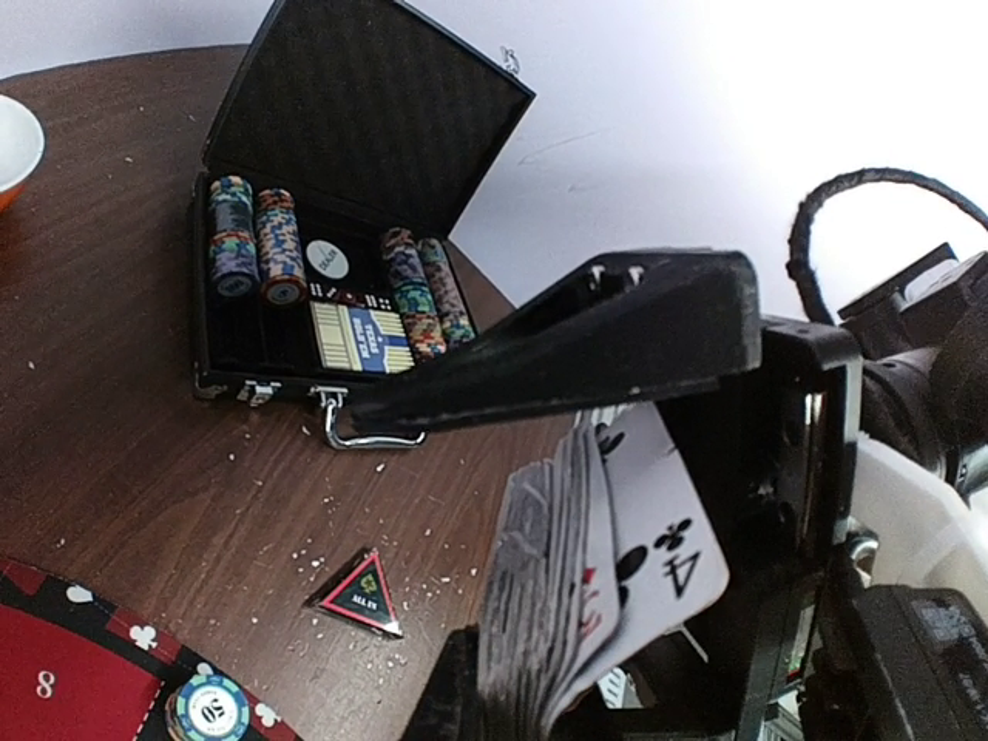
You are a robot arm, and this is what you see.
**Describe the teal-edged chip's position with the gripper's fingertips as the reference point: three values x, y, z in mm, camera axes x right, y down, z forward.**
(-153, 111, 107)

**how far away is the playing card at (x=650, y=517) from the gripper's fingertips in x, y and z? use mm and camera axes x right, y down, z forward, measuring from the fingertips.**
(23, -30, -10)

